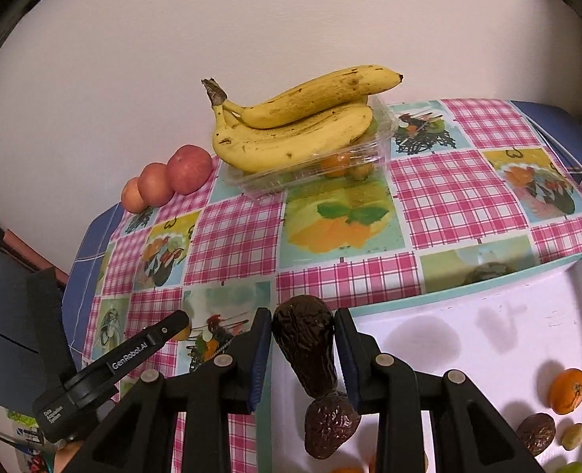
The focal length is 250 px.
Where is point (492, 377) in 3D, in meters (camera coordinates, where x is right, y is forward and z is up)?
(0.143, 0.106, -0.098)

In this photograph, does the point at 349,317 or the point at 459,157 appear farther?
the point at 459,157

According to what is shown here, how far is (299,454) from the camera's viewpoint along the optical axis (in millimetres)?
129

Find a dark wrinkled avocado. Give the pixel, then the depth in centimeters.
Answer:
(304,349), 10.6 centimeters

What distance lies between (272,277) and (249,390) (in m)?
0.157

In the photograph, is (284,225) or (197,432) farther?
(284,225)

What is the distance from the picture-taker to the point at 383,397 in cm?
5.9

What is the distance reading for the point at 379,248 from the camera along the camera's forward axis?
19.3cm

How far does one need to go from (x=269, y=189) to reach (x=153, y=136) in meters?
0.297

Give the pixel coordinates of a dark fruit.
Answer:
(536, 432)

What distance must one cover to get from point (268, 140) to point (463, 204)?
0.196 metres

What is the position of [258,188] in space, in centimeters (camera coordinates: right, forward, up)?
(-3.6, 25.9, 5.3)

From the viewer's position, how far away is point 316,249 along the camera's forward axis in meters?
0.217

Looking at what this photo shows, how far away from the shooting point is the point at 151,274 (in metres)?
0.299

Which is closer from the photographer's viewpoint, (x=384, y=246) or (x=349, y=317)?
(x=349, y=317)

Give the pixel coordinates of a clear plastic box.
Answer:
(377,154)

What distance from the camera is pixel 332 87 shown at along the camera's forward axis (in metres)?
0.207

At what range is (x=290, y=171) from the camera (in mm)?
230

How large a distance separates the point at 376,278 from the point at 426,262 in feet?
0.141

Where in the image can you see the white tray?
[500,377]

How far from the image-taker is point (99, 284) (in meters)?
0.363
